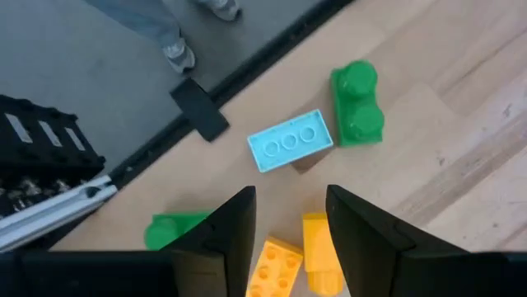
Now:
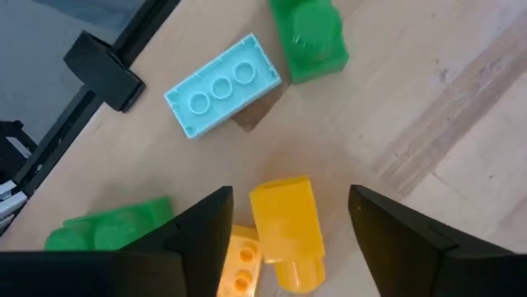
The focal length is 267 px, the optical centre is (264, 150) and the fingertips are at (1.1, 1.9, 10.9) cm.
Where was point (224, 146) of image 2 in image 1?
[281, 181]
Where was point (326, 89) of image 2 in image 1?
[360, 156]
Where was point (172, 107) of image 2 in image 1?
[252, 148]
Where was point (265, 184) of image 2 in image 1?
[309, 214]
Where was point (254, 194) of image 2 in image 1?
[305, 222]
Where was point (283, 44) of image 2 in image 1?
[339, 121]
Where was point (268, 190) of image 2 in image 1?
[313, 221]
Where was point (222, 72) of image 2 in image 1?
[292, 130]
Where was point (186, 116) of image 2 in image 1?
[260, 156]
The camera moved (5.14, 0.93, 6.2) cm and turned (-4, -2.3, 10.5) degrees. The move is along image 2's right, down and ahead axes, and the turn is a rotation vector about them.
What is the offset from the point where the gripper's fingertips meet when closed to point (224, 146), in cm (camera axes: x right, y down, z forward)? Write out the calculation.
Match in image 1: (281, 181)
Lens distortion: small
Without the rotation = (281, 181) rotated by (4, 2.3, -10.5) degrees = (295, 158)
Disparity in x = 295 - 224 = 71 px
Pixels from centre = 295 - 264 = 31 px
Depth = (focal length × move right - pixels from centre × move ahead) / disparity = (267 × 5.14 - 31 × 6.2) / 71 = (1372.38 - 192.2) / 71 = 1180.18 / 71 = 16.6 cm
Right of the camera = (x - centre x) × depth / focal length = (224 - 264) × 16.6 / 267 = -2.5 cm
Down from the camera = (y - centre y) × depth / focal length = (146 - 150) × 16.6 / 267 = -0.2 cm
From the fingertips = (right, down, depth) - fingertips = (-2.5, -0.2, 16.6) - (1.1, 1.9, 10.9) = (-3.6, -2.1, 5.7) cm
Between the fingers? no
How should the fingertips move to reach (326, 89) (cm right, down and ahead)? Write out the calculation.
Match in image 1: (360, 156)
Lens distortion: small
Without the rotation = (360, 156) rotated by (4, 2.3, -10.5) degrees = (370, 118)
Disparity in x = 370 - 326 = 44 px
Pixels from centre = 370 - 264 = 106 px
Depth = (focal length × move right - pixels from centre × move ahead) / disparity = (267 × 5.14 - 106 × 6.2) / 44 = (1372.38 - 657.2) / 44 = 715.18 / 44 = 16.3 cm
Right of the camera = (x - centre x) × depth / focal length = (326 - 264) × 16.3 / 267 = 3.8 cm
Down from the camera = (y - centre y) × depth / focal length = (89 - 150) × 16.3 / 267 = -3.7 cm
From the fingertips = (right, down, depth) - fingertips = (3.8, -3.7, 16.3) - (1.1, 1.9, 10.9) = (2.7, -5.6, 5.4) cm
Between the fingers? no
